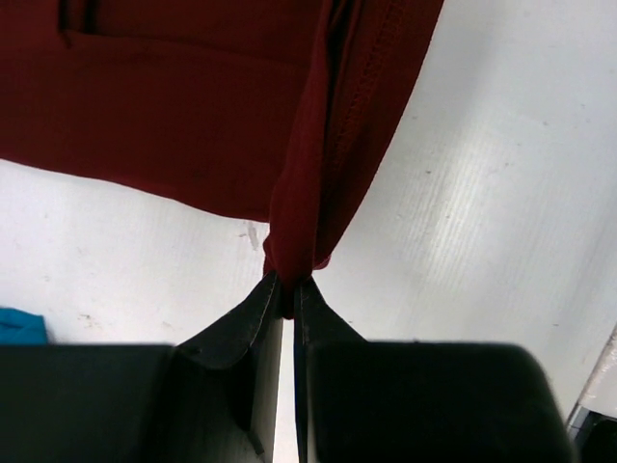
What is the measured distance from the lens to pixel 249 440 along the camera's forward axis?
8.6cm

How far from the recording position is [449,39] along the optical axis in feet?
0.82

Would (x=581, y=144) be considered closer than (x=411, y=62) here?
No

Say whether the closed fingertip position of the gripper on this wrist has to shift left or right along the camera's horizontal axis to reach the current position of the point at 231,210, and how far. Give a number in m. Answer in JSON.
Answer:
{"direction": "left", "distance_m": 0.049}

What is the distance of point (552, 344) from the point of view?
292 millimetres

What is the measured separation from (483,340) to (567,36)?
8.69 inches

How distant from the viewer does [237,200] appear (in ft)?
0.92

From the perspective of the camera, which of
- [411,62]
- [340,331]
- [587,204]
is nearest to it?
[340,331]

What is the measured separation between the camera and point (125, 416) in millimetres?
34

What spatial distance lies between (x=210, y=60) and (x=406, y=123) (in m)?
0.14

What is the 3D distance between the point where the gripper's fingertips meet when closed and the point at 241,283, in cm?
16.3

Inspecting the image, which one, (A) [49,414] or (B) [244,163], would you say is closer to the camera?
(A) [49,414]

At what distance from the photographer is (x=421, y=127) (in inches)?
10.39

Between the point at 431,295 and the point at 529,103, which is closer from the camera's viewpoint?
the point at 529,103

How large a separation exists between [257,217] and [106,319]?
0.548ft

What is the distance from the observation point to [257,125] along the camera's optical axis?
0.873 feet

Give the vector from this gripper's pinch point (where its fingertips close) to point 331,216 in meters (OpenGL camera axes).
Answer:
(0.019, 0.027, -0.033)

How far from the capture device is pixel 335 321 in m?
0.09

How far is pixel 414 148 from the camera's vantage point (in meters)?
0.27

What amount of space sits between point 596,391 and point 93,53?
45.9 centimetres

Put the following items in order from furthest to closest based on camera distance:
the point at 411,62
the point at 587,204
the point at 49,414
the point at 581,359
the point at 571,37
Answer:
the point at 581,359 → the point at 587,204 → the point at 571,37 → the point at 411,62 → the point at 49,414

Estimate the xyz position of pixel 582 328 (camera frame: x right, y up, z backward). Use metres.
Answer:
(0.215, -0.070, -0.286)

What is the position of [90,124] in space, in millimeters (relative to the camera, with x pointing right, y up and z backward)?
(-160, 85, -280)

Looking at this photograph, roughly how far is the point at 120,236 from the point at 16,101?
0.12m

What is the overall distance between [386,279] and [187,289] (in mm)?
161

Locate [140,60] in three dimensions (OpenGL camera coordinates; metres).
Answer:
(-0.116, 0.125, -0.264)

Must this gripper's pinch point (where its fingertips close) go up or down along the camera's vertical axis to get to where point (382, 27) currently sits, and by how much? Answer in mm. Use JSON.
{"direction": "up", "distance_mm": 103}
